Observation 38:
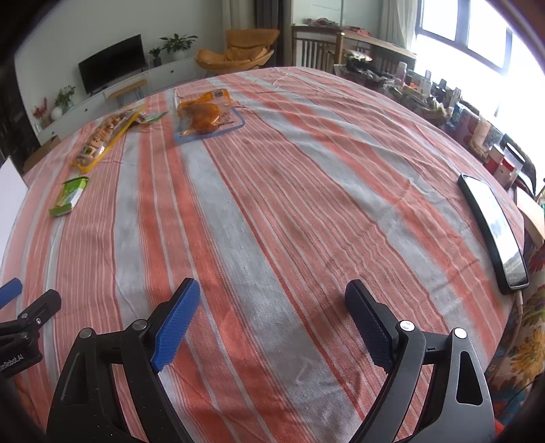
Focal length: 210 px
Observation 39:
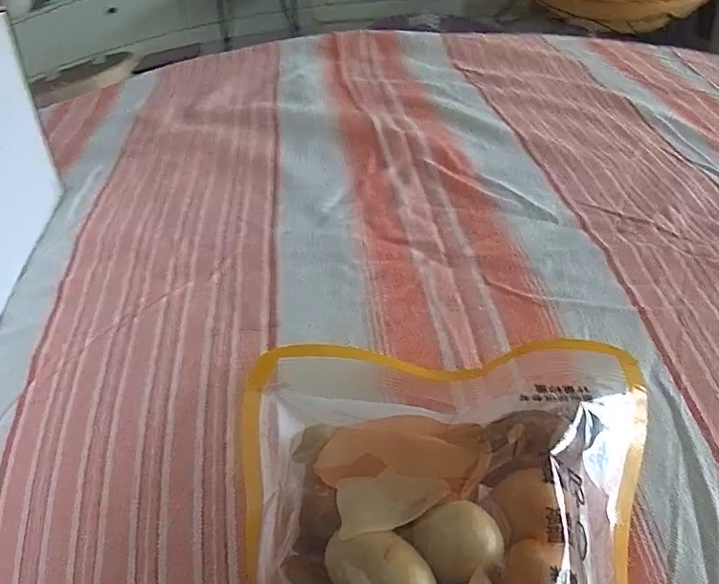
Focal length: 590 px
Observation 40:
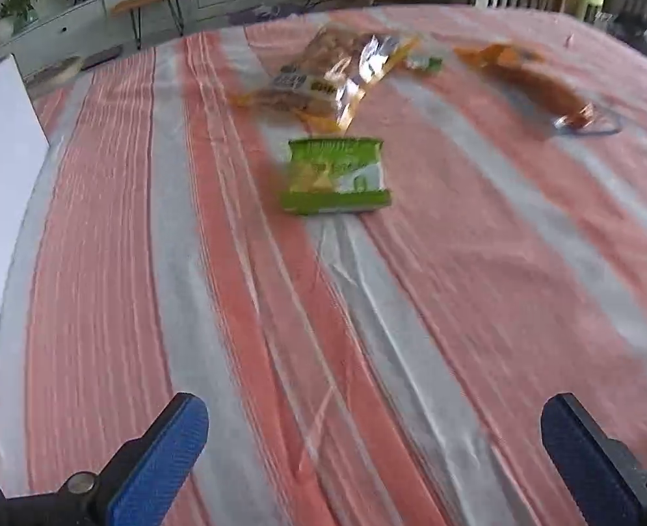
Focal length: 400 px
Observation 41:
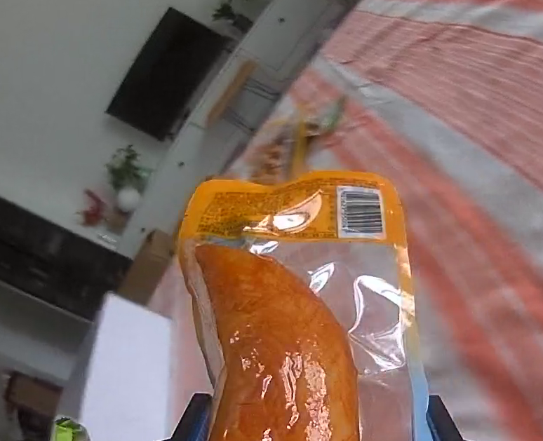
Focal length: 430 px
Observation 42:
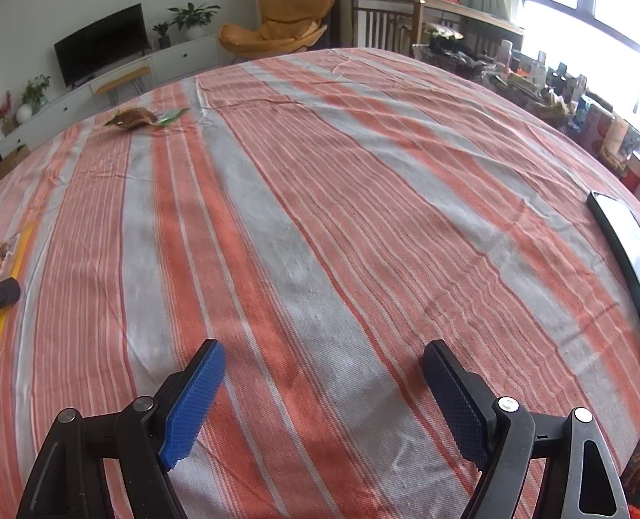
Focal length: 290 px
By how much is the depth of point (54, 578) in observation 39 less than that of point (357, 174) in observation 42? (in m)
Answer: 0.084
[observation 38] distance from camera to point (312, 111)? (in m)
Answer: 0.266
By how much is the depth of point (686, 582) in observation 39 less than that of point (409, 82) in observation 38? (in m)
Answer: 0.486
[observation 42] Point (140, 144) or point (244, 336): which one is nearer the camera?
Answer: point (244, 336)
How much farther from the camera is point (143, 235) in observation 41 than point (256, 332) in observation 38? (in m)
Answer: 3.116
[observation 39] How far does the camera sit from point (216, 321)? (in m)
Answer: 0.175
